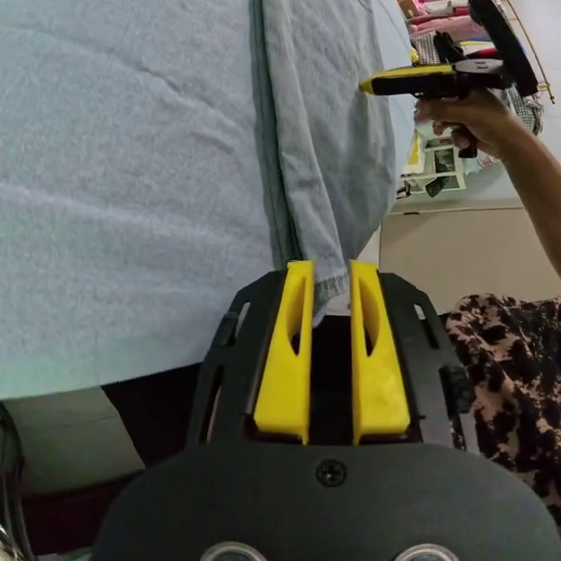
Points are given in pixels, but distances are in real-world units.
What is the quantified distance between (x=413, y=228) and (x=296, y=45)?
218.8 cm

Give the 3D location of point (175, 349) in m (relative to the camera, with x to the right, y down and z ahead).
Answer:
(-0.070, 0.044, 0.163)

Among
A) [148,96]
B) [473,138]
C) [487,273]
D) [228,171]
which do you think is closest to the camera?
[148,96]

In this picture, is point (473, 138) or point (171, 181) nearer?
point (171, 181)

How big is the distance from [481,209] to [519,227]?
1.114 ft

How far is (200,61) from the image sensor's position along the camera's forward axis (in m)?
0.14

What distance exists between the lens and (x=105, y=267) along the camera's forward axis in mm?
122

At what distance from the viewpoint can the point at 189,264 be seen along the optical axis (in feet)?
0.52

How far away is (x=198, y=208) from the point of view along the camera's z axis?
15.9 centimetres

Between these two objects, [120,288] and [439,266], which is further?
[439,266]

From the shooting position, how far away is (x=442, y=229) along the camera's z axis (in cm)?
184.5

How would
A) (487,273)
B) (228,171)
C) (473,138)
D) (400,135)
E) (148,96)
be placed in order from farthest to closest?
(487,273) > (400,135) > (473,138) > (228,171) > (148,96)

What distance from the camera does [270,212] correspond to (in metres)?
0.20

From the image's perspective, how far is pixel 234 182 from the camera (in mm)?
178

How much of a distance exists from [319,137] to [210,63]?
0.13 metres

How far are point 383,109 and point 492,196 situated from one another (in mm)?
1942

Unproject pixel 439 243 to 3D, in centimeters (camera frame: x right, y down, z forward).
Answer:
(128.8, -29.9, 185.7)

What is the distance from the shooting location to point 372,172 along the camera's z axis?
32.2 cm

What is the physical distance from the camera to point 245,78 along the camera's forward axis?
0.17 m

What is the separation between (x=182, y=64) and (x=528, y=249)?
2.19 meters

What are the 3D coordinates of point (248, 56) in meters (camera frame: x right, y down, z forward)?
(-0.035, -0.181, 0.169)

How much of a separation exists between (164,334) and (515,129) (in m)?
0.40
